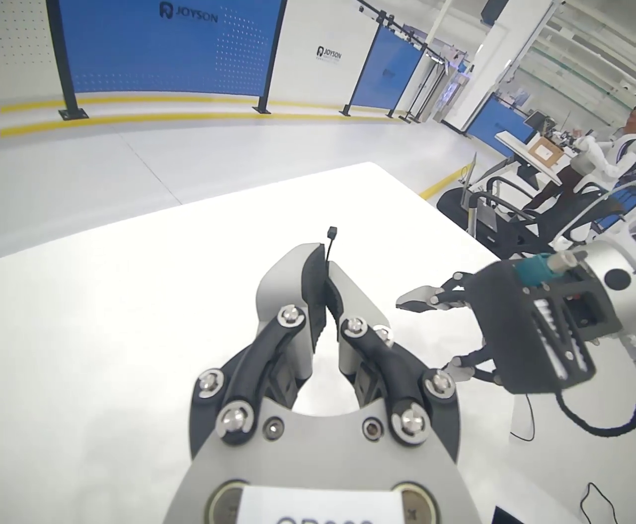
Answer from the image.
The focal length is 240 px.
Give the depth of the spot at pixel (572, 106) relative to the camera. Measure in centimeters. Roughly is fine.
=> 383 centimeters
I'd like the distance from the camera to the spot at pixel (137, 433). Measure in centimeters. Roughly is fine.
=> 19 centimeters
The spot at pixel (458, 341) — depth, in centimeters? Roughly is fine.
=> 40 centimeters
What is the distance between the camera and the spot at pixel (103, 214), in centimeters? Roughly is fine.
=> 100 centimeters
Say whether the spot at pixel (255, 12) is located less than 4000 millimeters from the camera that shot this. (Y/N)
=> Y
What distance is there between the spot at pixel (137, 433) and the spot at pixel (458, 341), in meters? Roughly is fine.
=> 0.44 meters
